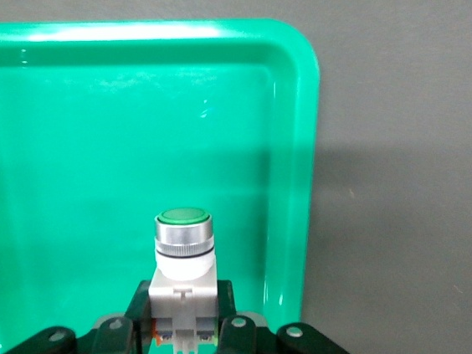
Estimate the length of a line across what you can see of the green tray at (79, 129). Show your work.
Actual size ≈ 21.9 cm
Opposite edges: (126, 22), (130, 296)
Size in pixels = √((130 - 126)² + (296 - 22)²) = 274 px
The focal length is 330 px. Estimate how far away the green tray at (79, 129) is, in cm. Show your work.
Depth = focal length × actual size / size in pixels = 330 × 21.9 / 274 = 26.4 cm
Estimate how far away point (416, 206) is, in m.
0.258
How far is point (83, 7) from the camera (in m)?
0.226
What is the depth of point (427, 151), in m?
0.246
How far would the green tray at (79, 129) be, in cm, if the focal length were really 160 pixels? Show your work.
Depth = focal length × actual size / size in pixels = 160 × 21.9 / 274 = 12.8 cm
